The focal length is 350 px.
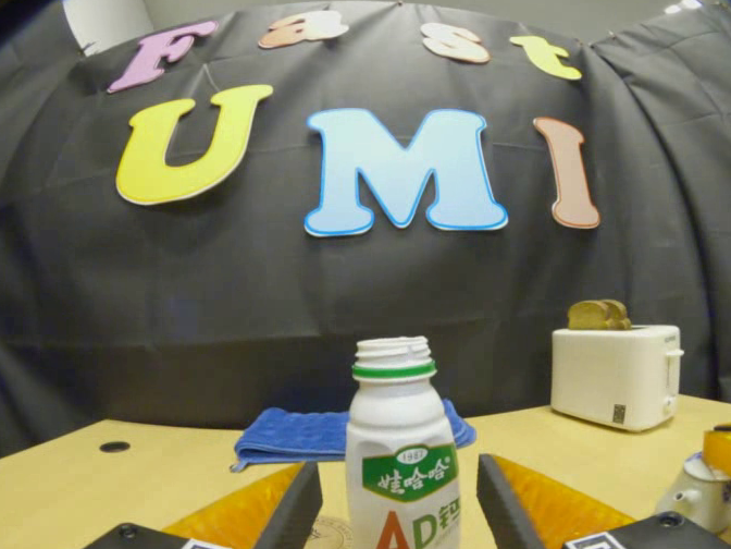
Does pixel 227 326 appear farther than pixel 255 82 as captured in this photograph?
No

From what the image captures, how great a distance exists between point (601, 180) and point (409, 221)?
1.796 ft

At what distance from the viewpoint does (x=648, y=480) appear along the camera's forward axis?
0.713ft

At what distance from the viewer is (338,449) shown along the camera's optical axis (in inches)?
16.73

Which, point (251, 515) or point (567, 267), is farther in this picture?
point (567, 267)

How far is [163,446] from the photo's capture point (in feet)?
1.51

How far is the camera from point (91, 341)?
58.2 cm

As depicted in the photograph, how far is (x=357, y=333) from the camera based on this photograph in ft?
2.02

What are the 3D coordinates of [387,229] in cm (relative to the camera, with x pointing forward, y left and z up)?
(65.4, -4.1, 9.8)

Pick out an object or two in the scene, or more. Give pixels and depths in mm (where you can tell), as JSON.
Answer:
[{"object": "coaster", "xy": [329, 545], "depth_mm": 222}, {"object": "water bottle", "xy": [401, 504]}, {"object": "desk", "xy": [73, 483]}]

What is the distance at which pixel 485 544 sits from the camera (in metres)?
0.19

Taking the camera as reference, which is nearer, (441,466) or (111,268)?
(441,466)

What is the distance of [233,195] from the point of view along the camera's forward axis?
653 mm

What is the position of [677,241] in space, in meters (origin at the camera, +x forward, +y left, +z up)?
(0.686, -0.869, 0.144)

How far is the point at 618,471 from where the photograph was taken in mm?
265

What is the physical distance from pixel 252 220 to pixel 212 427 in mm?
463

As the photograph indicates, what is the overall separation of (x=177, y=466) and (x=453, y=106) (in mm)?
971

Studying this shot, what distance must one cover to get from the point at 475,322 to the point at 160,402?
2.160 feet
